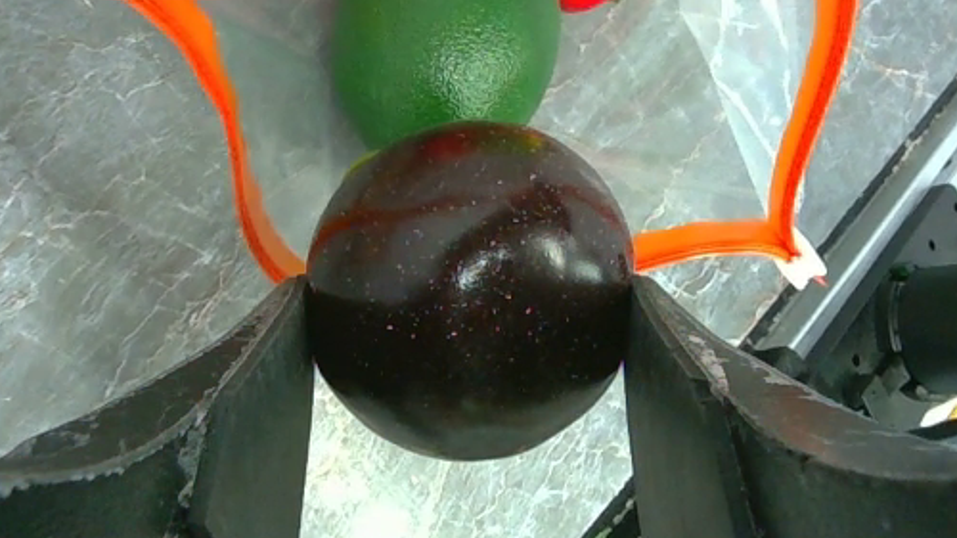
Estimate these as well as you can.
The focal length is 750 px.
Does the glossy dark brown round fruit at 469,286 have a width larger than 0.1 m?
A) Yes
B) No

B

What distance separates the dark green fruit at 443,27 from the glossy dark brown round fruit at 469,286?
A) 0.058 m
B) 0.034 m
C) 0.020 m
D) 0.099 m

D

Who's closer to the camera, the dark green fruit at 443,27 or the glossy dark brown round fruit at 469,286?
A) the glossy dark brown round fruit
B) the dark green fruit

A

